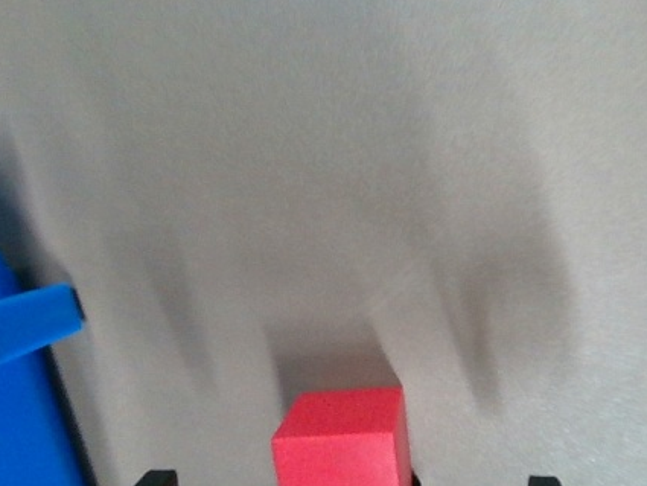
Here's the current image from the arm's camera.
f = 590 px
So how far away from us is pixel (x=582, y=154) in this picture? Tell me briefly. Estimated at 7.0 in.
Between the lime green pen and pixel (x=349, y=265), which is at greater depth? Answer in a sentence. I don't see any lime green pen in this image.
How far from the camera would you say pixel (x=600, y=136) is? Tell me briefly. Roughly 6.9 in from the viewpoint.
